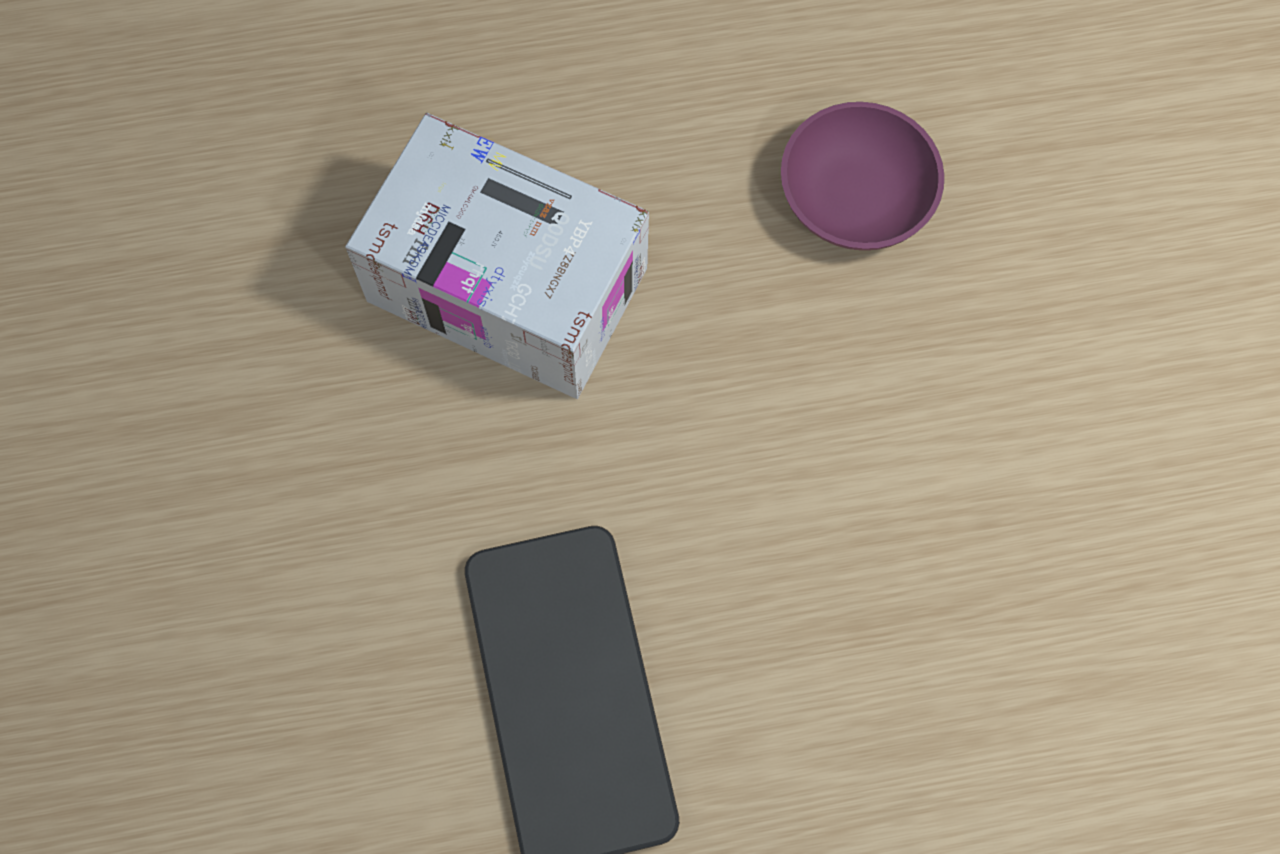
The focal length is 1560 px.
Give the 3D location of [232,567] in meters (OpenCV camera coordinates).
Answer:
(-0.192, 0.066, 0.738)

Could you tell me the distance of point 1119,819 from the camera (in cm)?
70.5

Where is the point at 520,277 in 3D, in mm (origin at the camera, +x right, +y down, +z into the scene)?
(-55, -68, 715)

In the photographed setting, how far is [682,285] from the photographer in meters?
0.79

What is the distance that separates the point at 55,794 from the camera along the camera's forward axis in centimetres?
70.4

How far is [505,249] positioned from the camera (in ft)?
2.36

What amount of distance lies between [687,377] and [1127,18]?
31.5 centimetres

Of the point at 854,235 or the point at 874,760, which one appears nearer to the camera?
the point at 874,760

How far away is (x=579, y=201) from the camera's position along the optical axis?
72.8cm

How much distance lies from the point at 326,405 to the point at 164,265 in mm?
114

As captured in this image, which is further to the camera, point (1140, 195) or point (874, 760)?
point (1140, 195)

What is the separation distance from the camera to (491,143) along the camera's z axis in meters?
0.74

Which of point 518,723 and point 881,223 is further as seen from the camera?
point 881,223

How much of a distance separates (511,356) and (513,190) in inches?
3.15

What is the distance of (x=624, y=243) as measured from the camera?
2.365ft

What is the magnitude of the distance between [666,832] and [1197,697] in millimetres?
254

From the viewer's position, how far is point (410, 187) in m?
0.73
